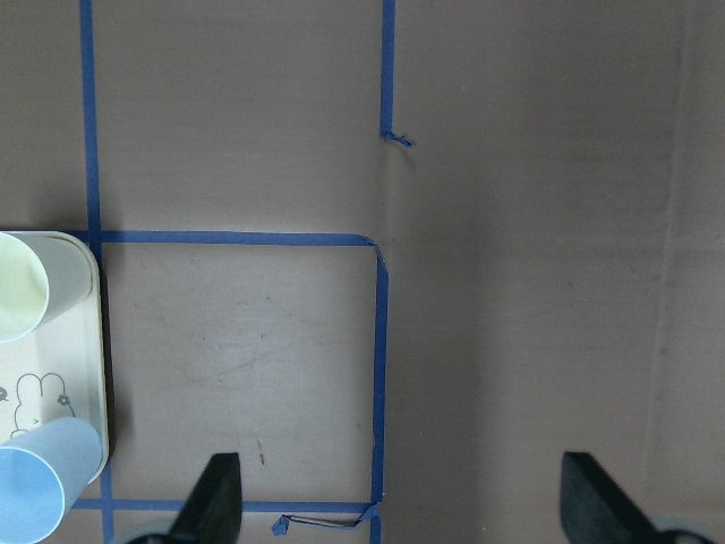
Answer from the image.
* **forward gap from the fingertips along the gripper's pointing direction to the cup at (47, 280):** 20 centimetres
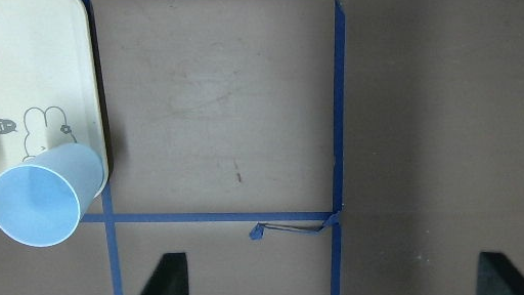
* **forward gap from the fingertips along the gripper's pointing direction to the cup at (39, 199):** 28 centimetres
